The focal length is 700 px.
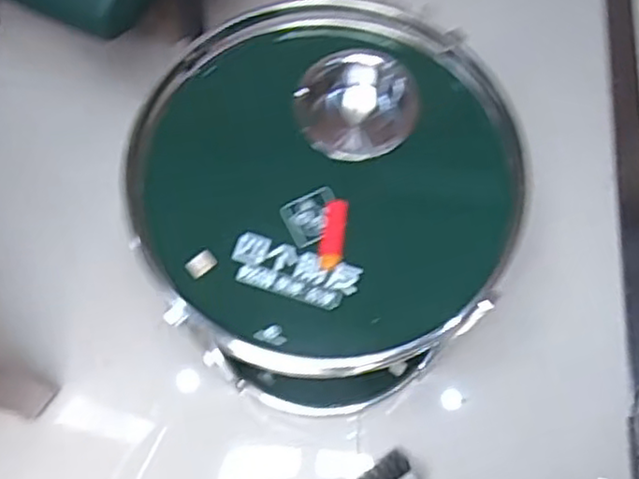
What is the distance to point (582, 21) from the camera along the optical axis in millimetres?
1576

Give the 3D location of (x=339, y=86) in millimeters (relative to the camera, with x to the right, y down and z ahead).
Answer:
(24, -186, 846)

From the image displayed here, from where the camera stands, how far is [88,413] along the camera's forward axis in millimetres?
1711

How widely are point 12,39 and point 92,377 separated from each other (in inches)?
33.68

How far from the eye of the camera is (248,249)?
79.0 centimetres

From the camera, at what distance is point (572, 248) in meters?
1.39

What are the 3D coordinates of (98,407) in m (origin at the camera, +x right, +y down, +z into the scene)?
(-0.558, 0.424, 1.775)

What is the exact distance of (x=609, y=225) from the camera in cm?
139.8

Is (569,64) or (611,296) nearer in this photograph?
(611,296)

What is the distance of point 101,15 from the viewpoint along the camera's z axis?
93.6 centimetres

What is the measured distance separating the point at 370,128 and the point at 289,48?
16.1 cm

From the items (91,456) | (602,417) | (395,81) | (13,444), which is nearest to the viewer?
(395,81)

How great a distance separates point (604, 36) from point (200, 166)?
116.7 centimetres

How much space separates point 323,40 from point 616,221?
849 millimetres

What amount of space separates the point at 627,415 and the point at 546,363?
0.17 m

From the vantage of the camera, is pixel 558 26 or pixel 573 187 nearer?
pixel 573 187

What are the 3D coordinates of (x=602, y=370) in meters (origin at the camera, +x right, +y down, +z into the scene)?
(0.543, 0.250, 1.324)

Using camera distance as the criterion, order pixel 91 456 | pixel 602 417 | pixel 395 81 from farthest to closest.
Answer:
pixel 91 456, pixel 602 417, pixel 395 81

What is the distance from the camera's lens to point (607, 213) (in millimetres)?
1407

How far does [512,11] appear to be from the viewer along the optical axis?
5.244 feet

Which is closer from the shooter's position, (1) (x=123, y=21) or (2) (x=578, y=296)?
(1) (x=123, y=21)

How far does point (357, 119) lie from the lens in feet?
3.04

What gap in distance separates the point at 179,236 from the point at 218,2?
0.91m
